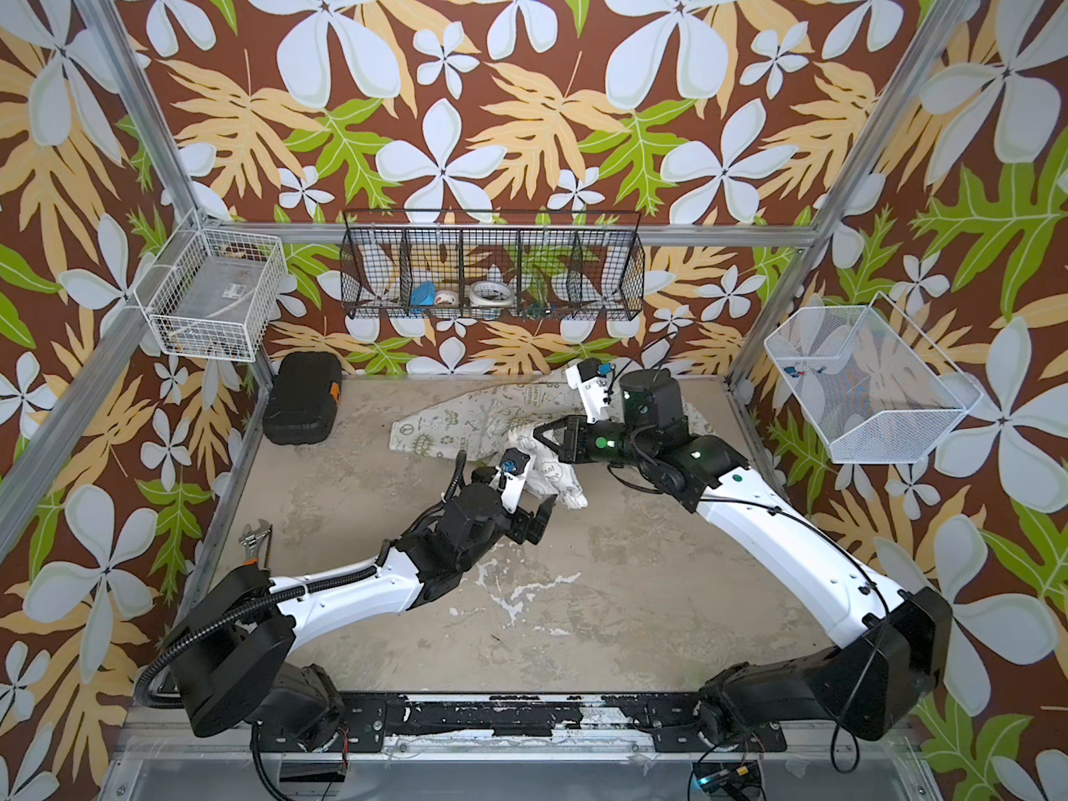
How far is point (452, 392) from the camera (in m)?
1.214
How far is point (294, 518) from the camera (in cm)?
98.8
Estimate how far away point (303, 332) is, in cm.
116.3
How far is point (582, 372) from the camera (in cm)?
69.1
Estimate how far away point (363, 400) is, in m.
1.192
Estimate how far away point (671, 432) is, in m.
0.585
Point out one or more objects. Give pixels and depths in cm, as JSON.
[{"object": "black tool case", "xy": [305, 392], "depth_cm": 112.4}]
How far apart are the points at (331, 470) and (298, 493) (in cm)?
8.2
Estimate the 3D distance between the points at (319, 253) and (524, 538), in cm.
71.2
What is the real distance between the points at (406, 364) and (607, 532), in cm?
63.9
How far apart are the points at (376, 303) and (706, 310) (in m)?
0.753
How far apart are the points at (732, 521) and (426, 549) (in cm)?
36.1
